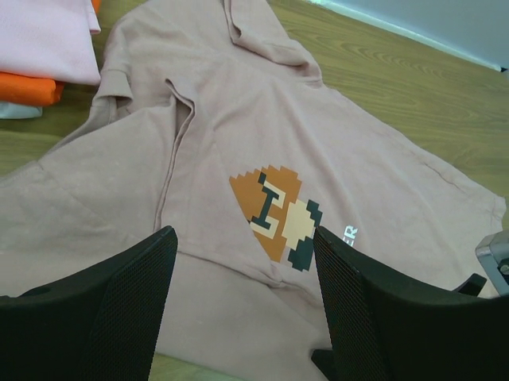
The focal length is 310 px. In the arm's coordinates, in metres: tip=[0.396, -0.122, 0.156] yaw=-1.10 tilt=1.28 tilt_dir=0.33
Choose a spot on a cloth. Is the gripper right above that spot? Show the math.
Cloth: pixel (216, 136)
Spot straight below the gripper: (181, 269)
Offset right in the image ≈ 0.024 m
Offset up in the image ≈ 0.135 m
Image right, in the arm's axes = (cos(yaw), sin(yaw)) = (cos(-1.10), sin(-1.10)) = (0.454, -0.891)
Image up, in the arm's axes = (-sin(yaw), cos(yaw)) = (0.891, 0.454)
Move = offset right * image right + offset up * image up = 0.024 * (0.454, -0.891) + 0.135 * (0.891, 0.454) = (0.131, 0.040) m
Goal = tip + move = (0.396, -0.122) + (0.131, 0.040) = (0.527, -0.082) m
Length of the move = sqrt(0.131^2 + 0.040^2) = 0.137 m
Lined up (within 0.02 m)? 0.137 >= 0.02, so no
